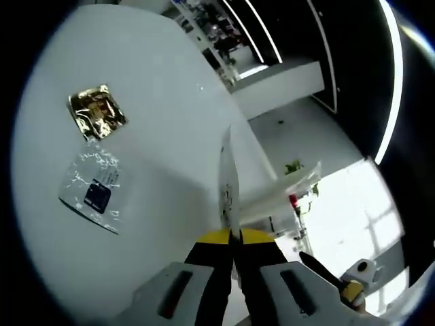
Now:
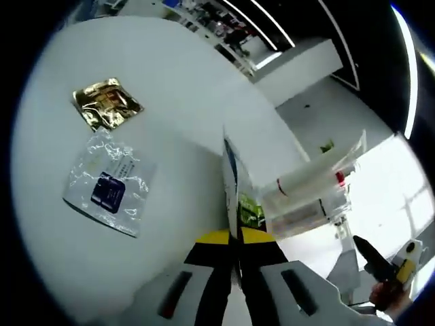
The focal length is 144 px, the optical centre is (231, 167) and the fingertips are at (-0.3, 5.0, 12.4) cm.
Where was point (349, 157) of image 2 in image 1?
[302, 183]
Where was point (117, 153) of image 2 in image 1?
[105, 163]
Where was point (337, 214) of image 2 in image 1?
[289, 230]
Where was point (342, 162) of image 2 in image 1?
[295, 187]
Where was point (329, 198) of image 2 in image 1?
[280, 216]
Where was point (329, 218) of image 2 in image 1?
[278, 233]
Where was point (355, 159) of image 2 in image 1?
[308, 185]
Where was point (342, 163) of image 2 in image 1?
[295, 187]
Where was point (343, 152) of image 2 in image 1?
[299, 177]
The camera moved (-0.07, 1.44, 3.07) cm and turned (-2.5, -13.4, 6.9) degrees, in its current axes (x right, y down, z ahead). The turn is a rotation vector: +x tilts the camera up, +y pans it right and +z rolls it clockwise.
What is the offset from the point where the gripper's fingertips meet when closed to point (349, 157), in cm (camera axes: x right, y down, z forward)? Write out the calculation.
Match in image 1: (302, 183)
Lens distortion: too large to triangulate
Depth: about 15.2 cm
Right of the camera: about 16.5 cm
Down from the camera: about -1.3 cm
Offset = (right, down, depth) - fingertips = (16.5, -1.3, 15.2) - (-0.3, 5.0, 12.4) = (16.8, -6.3, 2.8) cm
Between the fingers? no
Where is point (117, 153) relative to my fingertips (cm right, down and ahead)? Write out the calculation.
Match in image 1: (105, 163)
Lens distortion: too large to triangulate
Depth: about 8.6 cm
Right of the camera: about -8.9 cm
Down from the camera: about -1.1 cm
Offset = (right, down, depth) - fingertips = (-8.9, -1.1, 8.6) - (-0.3, 5.0, 12.4) = (-8.6, -6.1, -3.8) cm
Between the fingers? no
